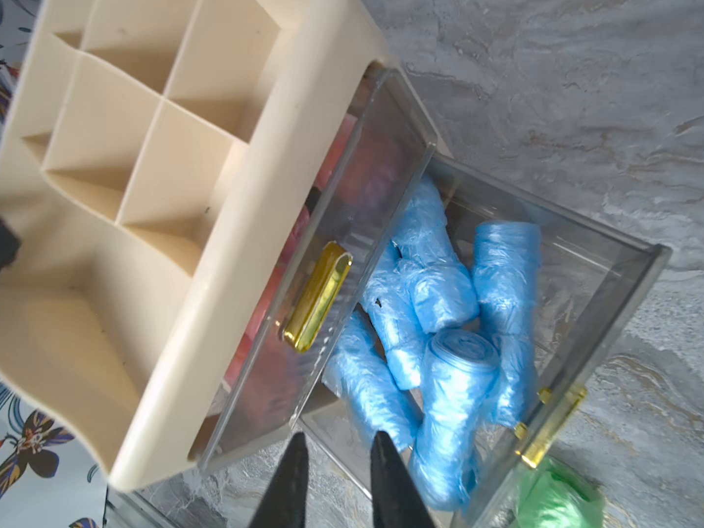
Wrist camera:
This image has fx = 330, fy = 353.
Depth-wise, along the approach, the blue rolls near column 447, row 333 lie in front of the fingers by 92 millimetres.
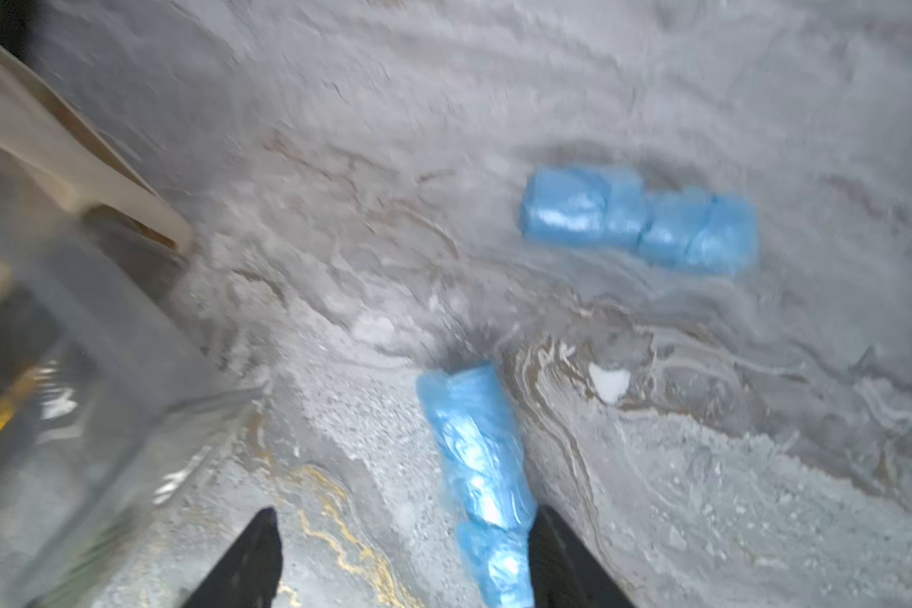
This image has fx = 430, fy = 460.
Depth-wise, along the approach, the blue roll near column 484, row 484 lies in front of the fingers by 76 millimetres.
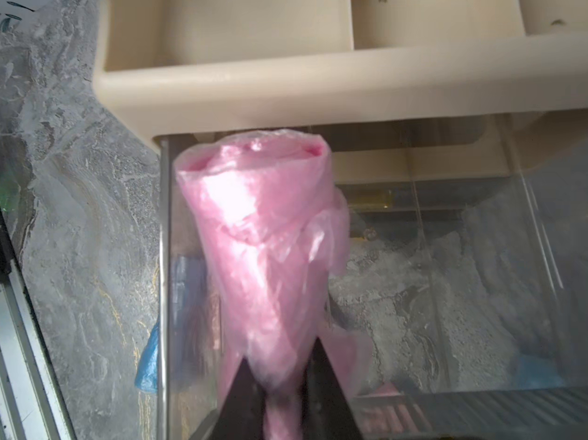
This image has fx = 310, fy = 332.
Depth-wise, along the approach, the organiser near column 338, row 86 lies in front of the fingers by 43 millimetres.
